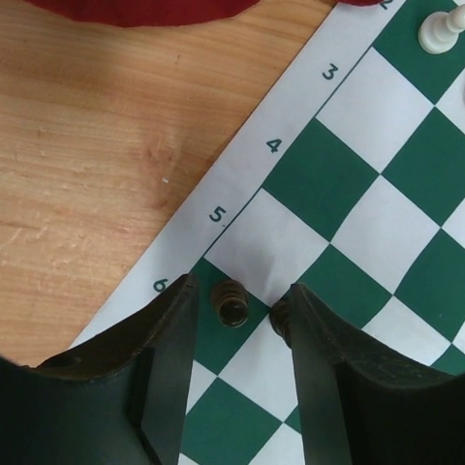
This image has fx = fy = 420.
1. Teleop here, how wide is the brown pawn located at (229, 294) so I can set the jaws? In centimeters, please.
1.4 centimeters
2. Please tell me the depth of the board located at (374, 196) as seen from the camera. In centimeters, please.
17.7 centimeters
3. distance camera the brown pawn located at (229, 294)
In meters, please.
0.164 meters
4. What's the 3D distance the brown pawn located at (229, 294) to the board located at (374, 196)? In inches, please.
2.9 inches
